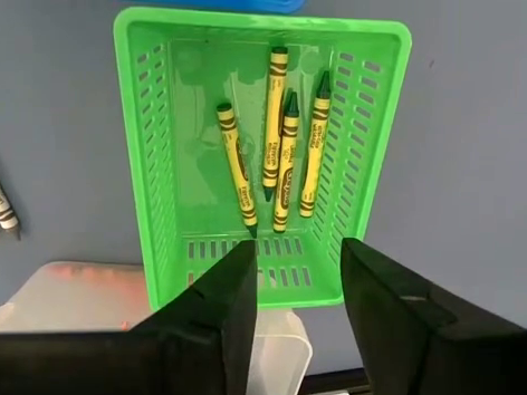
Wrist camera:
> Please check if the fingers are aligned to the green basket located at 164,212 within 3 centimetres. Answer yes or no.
No
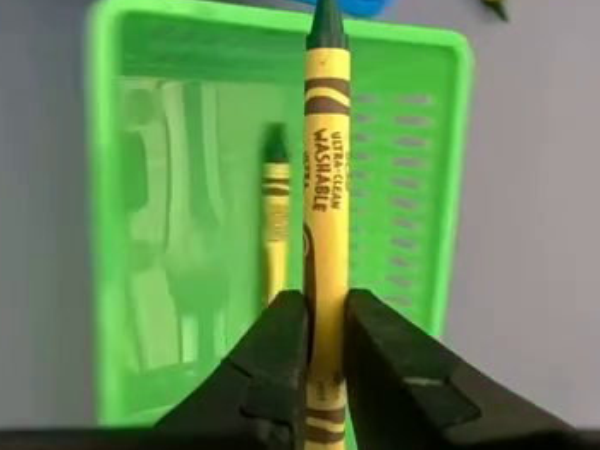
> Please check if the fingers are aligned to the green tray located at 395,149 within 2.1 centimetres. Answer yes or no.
No
